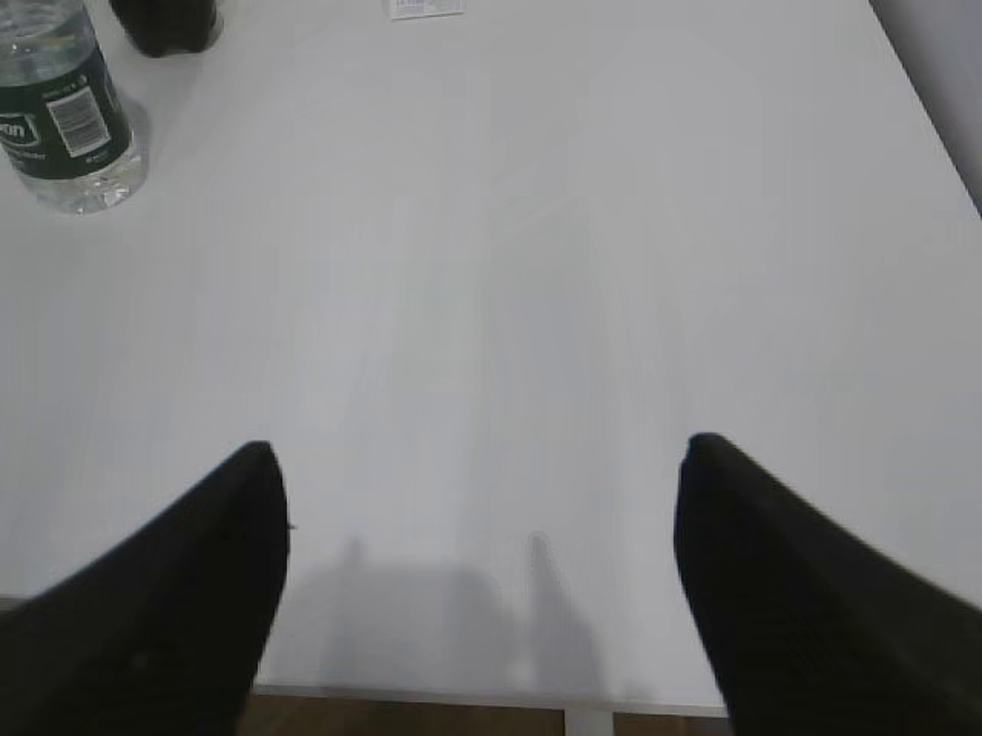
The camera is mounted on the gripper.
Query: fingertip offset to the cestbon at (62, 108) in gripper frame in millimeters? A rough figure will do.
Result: 174 mm to the left, 30 mm up and 236 mm forward
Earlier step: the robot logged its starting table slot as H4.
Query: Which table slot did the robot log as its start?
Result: Slot H4
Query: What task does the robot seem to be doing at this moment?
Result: Unclear; the gripper is empty over a table
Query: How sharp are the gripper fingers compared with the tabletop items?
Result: The gripper fingers look blurrier than the items on the table.
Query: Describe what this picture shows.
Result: Two dark gripper fingers reach over a mostly bare white table, with a green-labelled clear bottle at the upper left and parts of a dark object and a small white printed item at the top edge.
